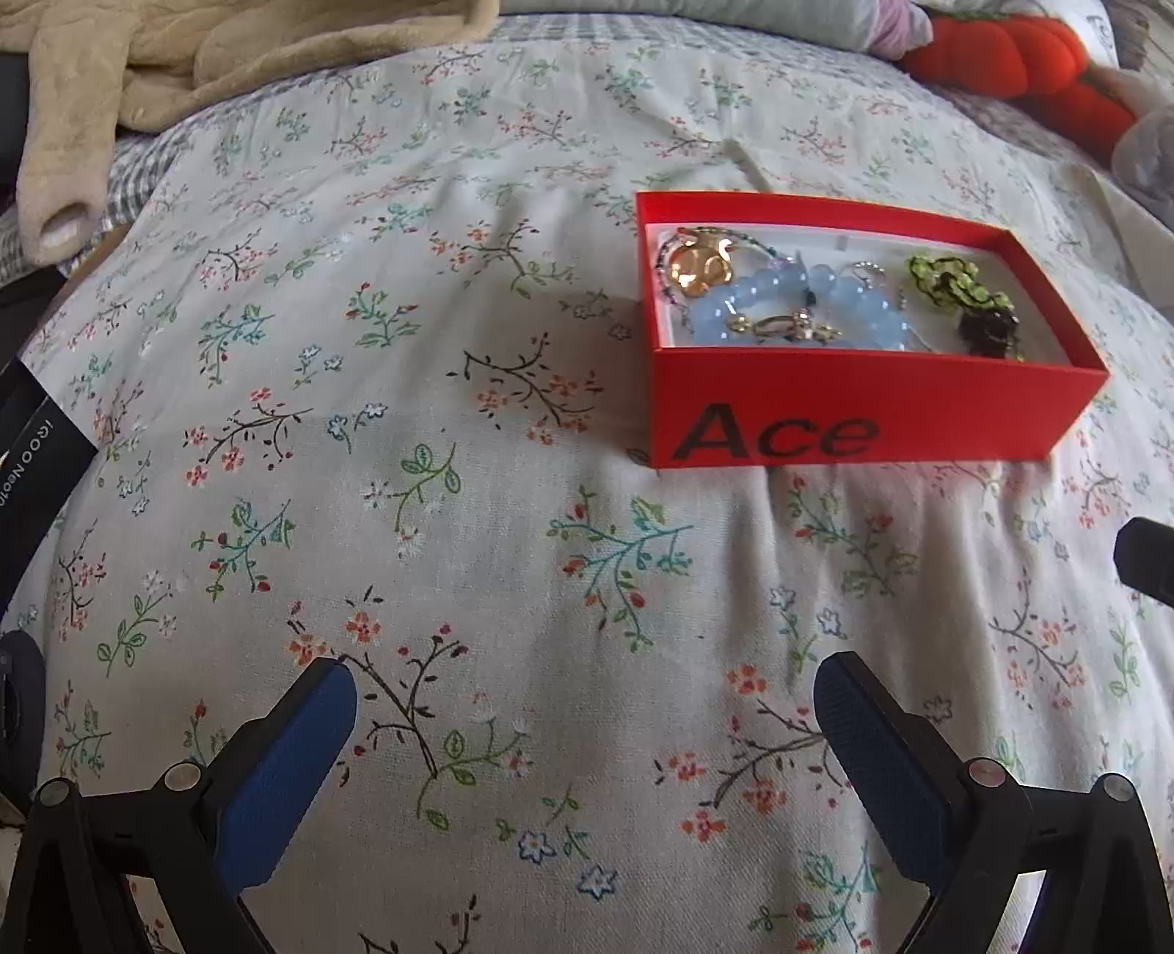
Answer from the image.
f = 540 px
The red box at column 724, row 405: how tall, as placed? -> 2.6 in
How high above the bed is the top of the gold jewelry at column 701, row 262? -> 1.7 in
